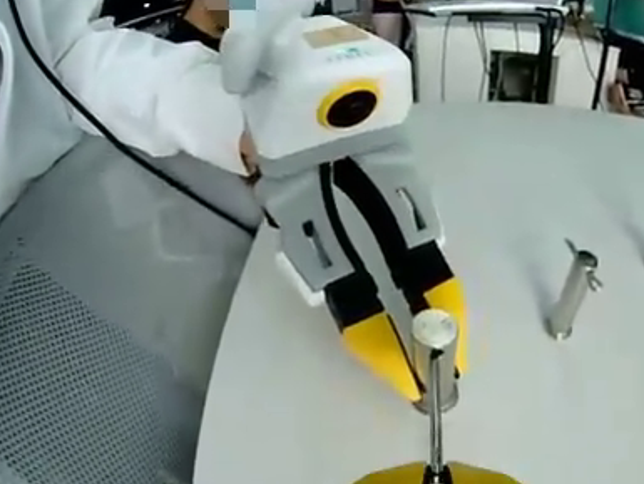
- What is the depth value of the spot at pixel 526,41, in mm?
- ~1500 mm
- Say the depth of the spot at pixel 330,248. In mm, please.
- ~164 mm
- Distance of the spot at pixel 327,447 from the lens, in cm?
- ~16.1 cm
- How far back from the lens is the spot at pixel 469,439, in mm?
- ~144 mm
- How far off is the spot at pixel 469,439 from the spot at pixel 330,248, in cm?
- ~11.6 cm
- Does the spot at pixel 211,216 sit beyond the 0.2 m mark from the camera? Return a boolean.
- True
